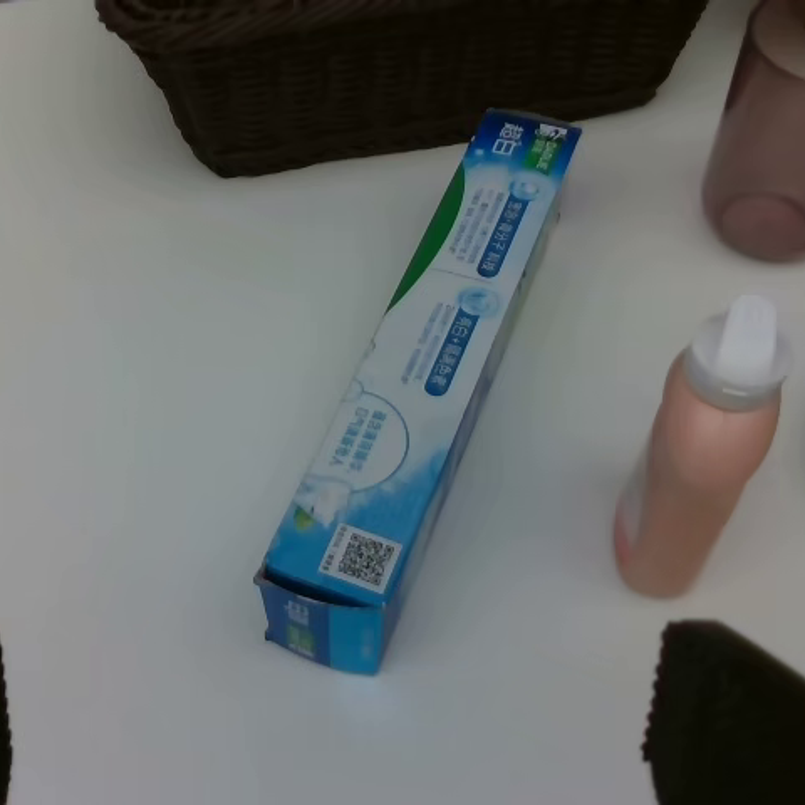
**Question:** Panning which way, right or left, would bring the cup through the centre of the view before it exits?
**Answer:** Right.

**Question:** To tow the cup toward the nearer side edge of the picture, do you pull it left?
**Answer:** No.

